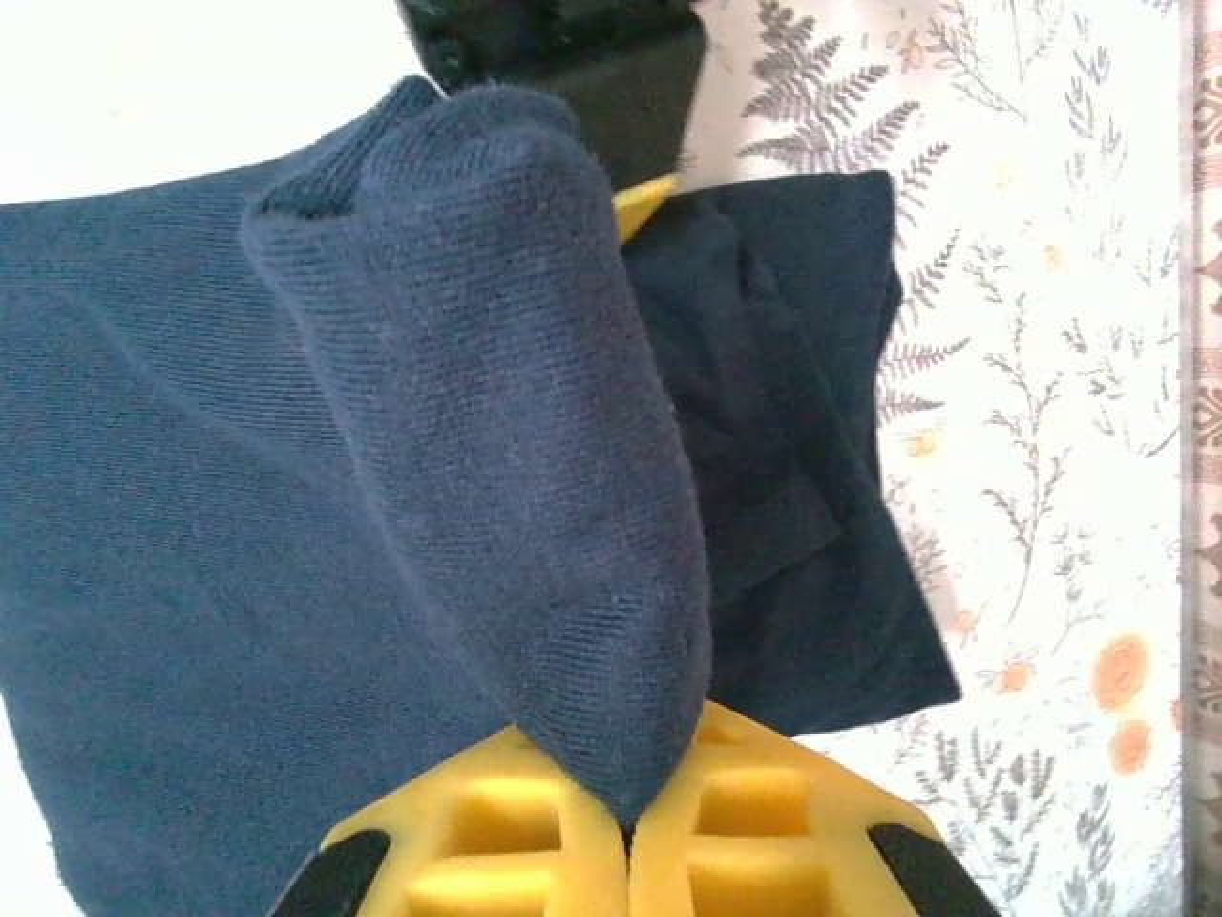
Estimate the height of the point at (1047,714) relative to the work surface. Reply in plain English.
Measured up from the work surface, the point at (1047,714) is at 0 millimetres.
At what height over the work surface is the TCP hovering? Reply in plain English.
The tool tip's height over the work surface is 144 millimetres.
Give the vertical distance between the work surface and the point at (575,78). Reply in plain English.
The point at (575,78) is 67 millimetres above the work surface.
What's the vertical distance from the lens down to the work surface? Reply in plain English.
The camera is 226 millimetres above the work surface.
